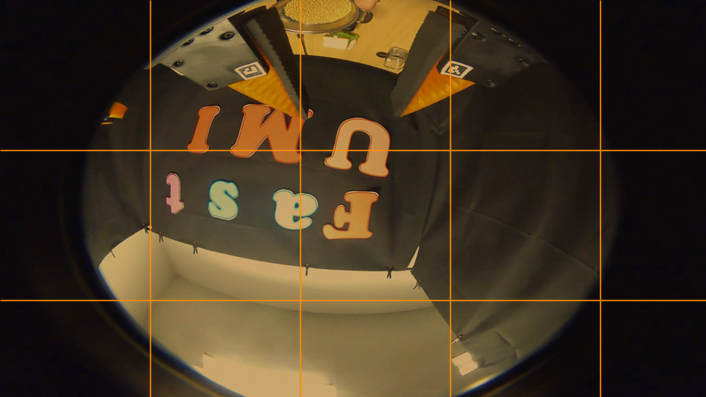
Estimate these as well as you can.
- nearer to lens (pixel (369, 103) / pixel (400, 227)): pixel (369, 103)
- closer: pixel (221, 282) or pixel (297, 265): pixel (297, 265)
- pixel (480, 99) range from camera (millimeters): 536
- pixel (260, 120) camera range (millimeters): 684
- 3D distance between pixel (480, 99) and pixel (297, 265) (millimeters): 1509
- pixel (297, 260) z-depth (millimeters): 1065
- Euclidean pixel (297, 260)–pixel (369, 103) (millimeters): 1139
